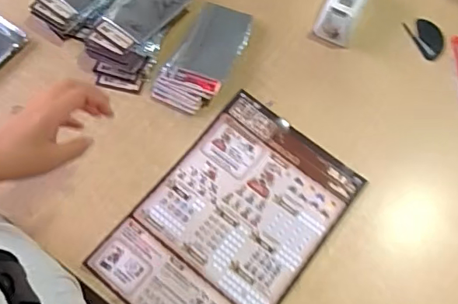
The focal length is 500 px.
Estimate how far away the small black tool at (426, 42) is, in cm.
73.9
